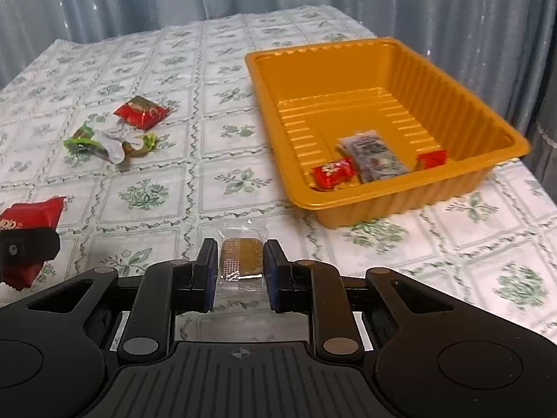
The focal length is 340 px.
The span of the red snack packet at x=140, y=112 from edge to edge is 4 centimeters.
Straight-line distance, the orange tray at x=321, y=93 to the red snack packet at x=140, y=112: 24 centimeters.
